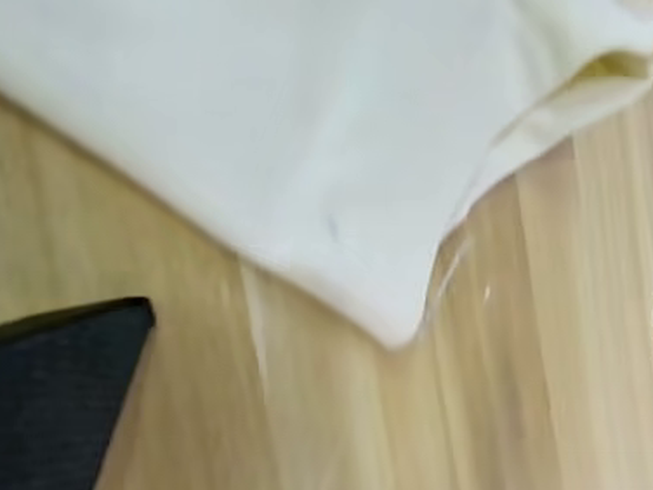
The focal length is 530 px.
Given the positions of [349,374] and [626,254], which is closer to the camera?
[349,374]

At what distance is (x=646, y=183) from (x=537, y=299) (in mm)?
82

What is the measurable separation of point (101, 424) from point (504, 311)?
12.0cm

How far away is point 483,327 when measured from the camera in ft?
0.506

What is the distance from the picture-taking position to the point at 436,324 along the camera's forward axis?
142 millimetres

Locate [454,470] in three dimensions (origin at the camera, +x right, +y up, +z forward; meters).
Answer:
(0.036, -0.064, 0.146)

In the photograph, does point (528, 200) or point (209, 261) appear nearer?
point (209, 261)

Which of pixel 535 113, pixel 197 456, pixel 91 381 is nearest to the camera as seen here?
pixel 91 381

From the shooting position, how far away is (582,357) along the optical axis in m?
0.181

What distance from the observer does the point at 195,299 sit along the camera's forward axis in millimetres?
110

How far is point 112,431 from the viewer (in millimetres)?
83

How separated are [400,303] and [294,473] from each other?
47mm

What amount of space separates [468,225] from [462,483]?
0.246ft

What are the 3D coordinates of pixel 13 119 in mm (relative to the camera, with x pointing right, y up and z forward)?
(-55, 22, 97)

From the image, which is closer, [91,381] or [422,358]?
[91,381]

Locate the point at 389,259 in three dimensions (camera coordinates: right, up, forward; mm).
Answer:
(15, -4, 125)

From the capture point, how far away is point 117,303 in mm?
84

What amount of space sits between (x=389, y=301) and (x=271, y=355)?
0.030 metres

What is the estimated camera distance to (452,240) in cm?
14.4

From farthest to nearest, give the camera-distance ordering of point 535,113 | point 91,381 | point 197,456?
point 535,113, point 197,456, point 91,381

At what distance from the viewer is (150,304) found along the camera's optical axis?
3.88 inches

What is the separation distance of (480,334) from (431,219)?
4.4 centimetres

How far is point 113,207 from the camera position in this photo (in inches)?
4.07
